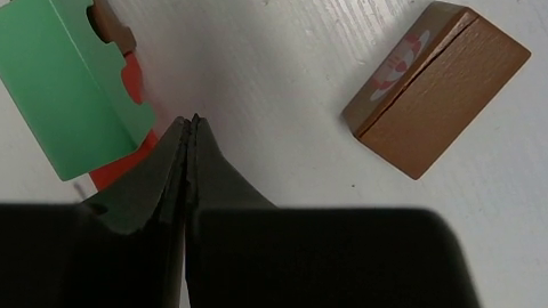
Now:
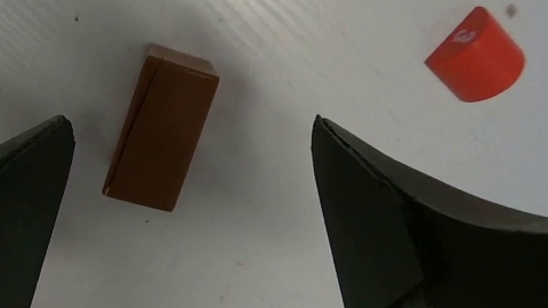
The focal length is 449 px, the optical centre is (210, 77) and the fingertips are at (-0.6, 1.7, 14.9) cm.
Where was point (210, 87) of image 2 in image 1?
[521, 61]
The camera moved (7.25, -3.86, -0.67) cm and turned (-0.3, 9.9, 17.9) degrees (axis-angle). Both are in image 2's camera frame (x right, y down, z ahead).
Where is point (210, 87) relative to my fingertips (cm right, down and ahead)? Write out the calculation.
Match in image 1: (521, 61)
Lens distortion: small
Corrected for the turn = (521, 61) rotated by (0.3, -9.9, -17.9) degrees = (401, -15)
Parallax in x = 401 - 210 = 191 px
Pixels from centre = 401 - 210 = 191 px
Depth = (focal length × move right - pixels from centre × move ahead) / parallax = (449 × 7.25 - 191 × (-0.67)) / 191 = (3255.25 - (-127.97)) / 191 = 3383.22 / 191 = 17.7 cm
Right of the camera = (x - centre x) × depth / focal length = (210 - 210) × 17.7 / 449 = 0.0 cm
Down from the camera = (y - centre y) × depth / focal length = (87 - 77) × 17.7 / 449 = 0.4 cm
From the fingertips = (right, down, depth) - fingertips = (0.0, 0.4, 17.7) - (-0.6, 1.7, 14.9) = (0.6, -1.3, 2.8) cm
Is that point where the fingertips would close? no
